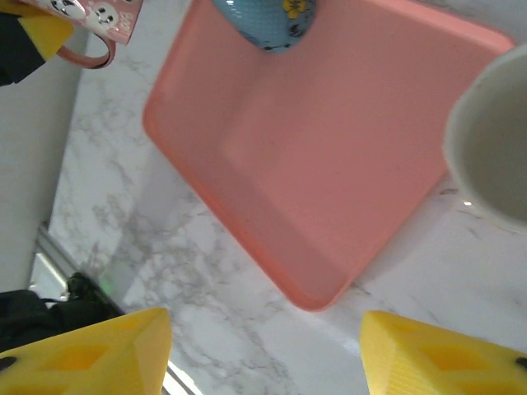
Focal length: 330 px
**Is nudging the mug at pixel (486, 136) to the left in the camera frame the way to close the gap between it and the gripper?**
yes

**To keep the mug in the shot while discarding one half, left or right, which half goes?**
left

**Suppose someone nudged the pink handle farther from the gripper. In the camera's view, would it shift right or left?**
left

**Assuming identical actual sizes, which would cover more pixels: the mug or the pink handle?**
the mug

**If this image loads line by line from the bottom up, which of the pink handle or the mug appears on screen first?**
the mug

